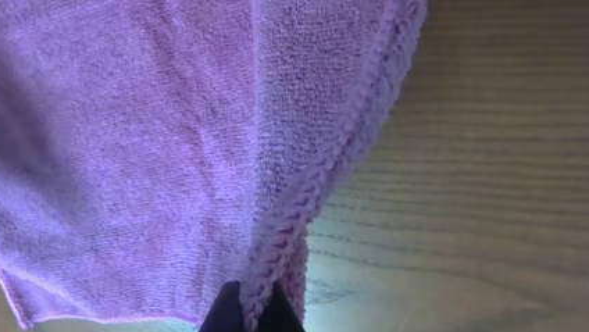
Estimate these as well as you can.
The cloth at column 152, row 95: more than 10 cm from the lens or not? Reply YES or NO.
YES
Is the point at column 543, row 203 less than 30 cm away from where the picture was taken? Reply YES or NO.
YES
Tell me how far into the scene the point at column 197, row 10 sits, measured from the camera. (in centimetres)
20
What's the spatial distance between the cloth at column 152, row 95 and the point at column 579, row 35? (in centimetres)
18
Tell me how far into the scene the point at column 506, row 153 sits, measured from the camera. (in centimetres)
20
How far away from the viewer does the point at column 31, row 247 sit? (in centimetres)
24
Okay, the point at column 418, row 229 versus the point at column 579, row 35: which one's closer to the camera?
point at column 579, row 35
